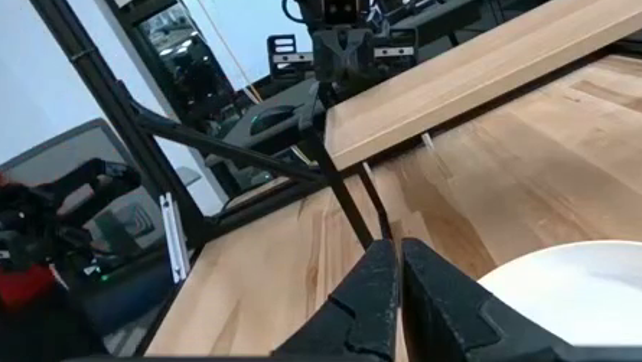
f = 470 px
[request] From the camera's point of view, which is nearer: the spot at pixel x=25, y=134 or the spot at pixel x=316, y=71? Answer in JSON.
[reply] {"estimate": "spot at pixel x=316, y=71"}
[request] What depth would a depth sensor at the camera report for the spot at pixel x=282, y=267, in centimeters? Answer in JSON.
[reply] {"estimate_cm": 58.9}
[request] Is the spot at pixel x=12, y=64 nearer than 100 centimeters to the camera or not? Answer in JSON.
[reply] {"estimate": false}
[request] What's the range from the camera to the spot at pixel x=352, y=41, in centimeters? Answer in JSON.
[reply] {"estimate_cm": 54.2}
